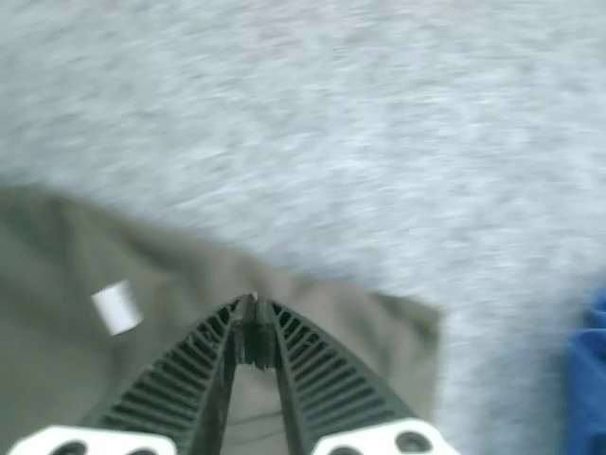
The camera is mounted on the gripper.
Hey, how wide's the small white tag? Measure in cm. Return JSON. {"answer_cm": 1.4}
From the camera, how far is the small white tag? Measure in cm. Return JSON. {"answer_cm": 17.6}
